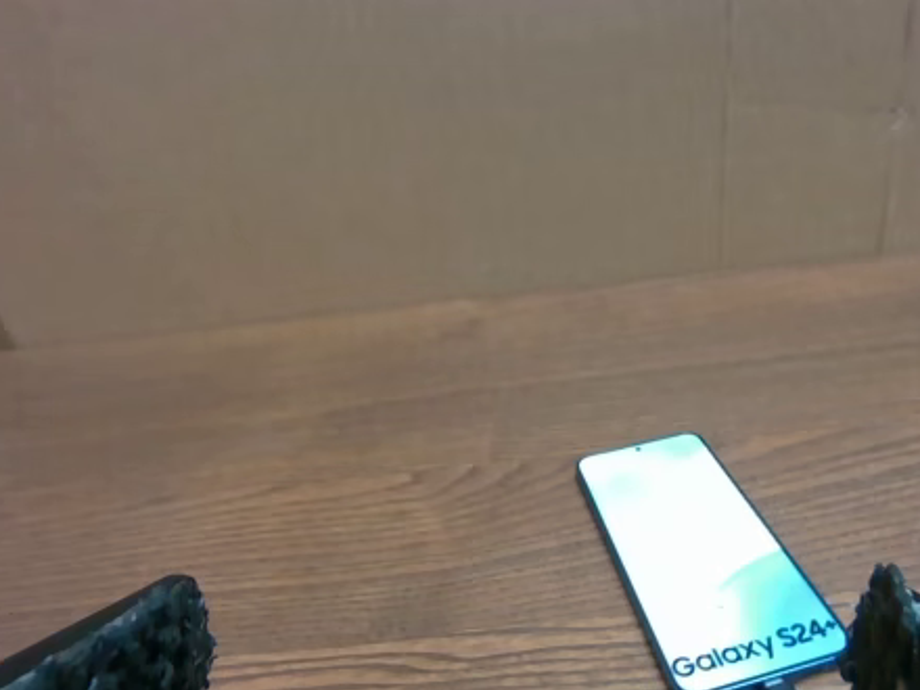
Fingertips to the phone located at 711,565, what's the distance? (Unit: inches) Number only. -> 9.2
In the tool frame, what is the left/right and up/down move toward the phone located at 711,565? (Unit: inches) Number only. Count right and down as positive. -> (3.1, 5.6)
